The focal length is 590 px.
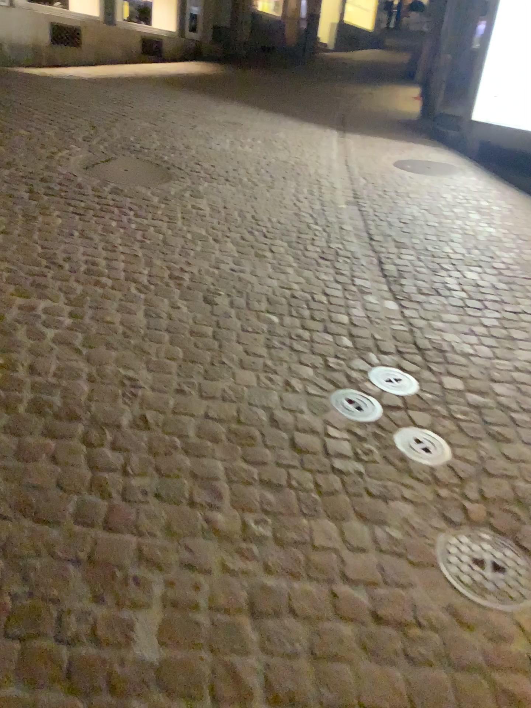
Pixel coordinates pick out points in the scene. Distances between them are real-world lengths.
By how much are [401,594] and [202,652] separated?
1.81 ft

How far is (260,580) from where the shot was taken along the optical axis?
1492 millimetres

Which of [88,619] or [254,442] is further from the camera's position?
[254,442]

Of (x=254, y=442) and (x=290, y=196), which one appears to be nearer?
(x=254, y=442)

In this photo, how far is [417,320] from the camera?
9.73 feet

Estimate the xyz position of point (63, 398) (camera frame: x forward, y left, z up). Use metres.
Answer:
(1.95, 0.67, -0.17)

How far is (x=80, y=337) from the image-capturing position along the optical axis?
7.48 feet

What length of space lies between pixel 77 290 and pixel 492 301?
221cm

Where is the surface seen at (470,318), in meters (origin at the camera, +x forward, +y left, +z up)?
(3.07, -1.08, 0.15)

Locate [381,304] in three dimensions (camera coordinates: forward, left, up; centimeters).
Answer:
(307, -61, 22)

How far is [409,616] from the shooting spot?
1479 mm

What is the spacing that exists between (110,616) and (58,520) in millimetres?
318

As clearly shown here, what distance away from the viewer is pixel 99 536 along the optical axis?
4.97 ft

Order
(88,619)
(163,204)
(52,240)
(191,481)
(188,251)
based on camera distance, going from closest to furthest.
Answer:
(88,619) → (191,481) → (52,240) → (188,251) → (163,204)

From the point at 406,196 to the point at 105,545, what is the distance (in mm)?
4246

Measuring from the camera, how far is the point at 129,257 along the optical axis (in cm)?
299

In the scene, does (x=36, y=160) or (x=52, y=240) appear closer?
(x=52, y=240)

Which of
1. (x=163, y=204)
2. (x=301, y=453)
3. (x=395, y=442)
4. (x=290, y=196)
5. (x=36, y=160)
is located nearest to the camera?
(x=301, y=453)

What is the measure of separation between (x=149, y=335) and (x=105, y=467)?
0.78 m

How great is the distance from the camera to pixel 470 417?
2297 millimetres

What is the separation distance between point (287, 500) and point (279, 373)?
684 millimetres

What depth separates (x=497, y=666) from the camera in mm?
1398

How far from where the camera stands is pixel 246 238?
3.56 metres
